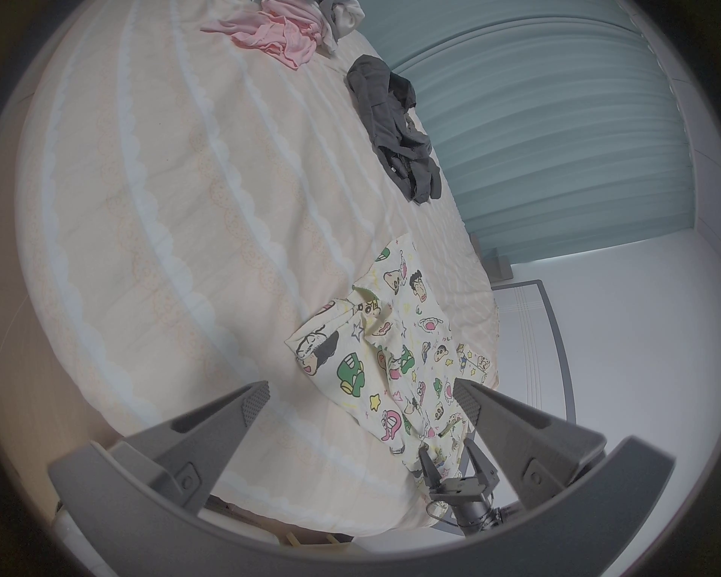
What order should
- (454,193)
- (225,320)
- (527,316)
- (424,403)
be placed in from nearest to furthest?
(225,320)
(424,403)
(527,316)
(454,193)

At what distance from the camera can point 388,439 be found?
0.722 feet

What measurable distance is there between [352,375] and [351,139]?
14.58 inches

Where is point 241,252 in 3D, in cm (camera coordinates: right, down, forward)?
(-9.7, -2.9, 14.3)

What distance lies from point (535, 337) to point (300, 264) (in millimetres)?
1221

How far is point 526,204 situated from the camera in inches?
43.16

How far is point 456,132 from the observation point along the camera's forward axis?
1.009 metres

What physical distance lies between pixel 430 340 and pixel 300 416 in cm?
28.9

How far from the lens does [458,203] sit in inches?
52.45

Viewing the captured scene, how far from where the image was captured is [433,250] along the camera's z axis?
0.517 m

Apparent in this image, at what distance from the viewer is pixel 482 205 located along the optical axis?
1.261 m

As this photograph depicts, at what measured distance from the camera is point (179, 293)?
103mm

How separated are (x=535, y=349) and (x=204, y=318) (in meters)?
1.237

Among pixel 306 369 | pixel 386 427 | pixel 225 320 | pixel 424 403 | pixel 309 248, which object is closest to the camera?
pixel 225 320

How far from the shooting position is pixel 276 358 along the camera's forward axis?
152 millimetres

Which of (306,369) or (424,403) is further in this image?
(424,403)

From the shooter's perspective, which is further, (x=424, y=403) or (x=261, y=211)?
(x=424, y=403)

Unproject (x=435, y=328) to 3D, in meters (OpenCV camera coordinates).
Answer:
(0.163, 0.087, 0.403)

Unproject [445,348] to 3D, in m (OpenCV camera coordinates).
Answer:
(0.206, 0.144, 0.437)

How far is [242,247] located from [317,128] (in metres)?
0.219

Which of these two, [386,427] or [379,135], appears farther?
[379,135]

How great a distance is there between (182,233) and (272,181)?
0.101 metres

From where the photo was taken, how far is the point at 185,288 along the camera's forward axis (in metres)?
0.107
